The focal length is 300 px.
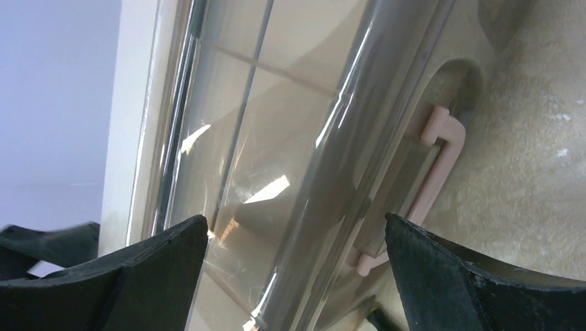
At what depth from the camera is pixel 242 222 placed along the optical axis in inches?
6.19

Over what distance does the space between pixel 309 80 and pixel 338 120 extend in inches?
0.91

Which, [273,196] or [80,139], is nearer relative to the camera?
[273,196]

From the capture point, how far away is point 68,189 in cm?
91.5

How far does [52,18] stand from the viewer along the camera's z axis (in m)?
0.435

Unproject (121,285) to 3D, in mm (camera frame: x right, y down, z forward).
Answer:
(-43, 30, 75)

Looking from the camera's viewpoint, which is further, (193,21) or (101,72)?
(101,72)

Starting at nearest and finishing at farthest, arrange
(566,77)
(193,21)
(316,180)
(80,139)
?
(316,180), (193,21), (566,77), (80,139)

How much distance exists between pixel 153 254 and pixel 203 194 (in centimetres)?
8.4

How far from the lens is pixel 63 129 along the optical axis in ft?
2.228

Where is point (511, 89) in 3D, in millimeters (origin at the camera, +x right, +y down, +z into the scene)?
(165, -58, 221)

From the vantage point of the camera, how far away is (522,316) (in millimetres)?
56

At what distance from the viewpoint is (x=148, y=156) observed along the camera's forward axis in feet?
0.593

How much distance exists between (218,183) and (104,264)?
8.8cm

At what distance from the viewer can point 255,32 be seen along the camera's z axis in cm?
14.4

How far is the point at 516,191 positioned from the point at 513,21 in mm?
125

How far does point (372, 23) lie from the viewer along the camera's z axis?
0.109 m
